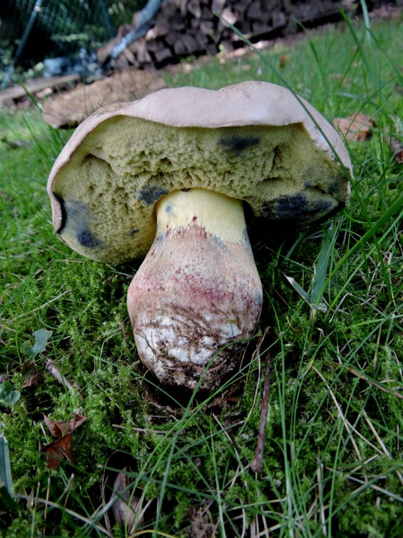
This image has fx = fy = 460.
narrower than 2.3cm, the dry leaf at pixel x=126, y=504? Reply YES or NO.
YES.
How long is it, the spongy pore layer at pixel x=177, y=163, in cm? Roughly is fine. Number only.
13
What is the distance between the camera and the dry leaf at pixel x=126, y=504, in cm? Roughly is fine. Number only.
17
